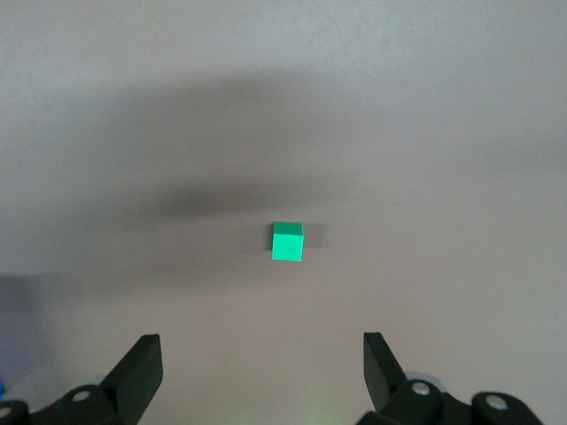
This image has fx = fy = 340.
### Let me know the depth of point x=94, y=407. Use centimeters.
9.7 cm

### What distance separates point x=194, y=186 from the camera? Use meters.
0.419 m

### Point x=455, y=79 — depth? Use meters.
0.366 m

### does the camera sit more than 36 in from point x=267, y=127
no

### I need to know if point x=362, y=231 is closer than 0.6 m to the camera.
yes

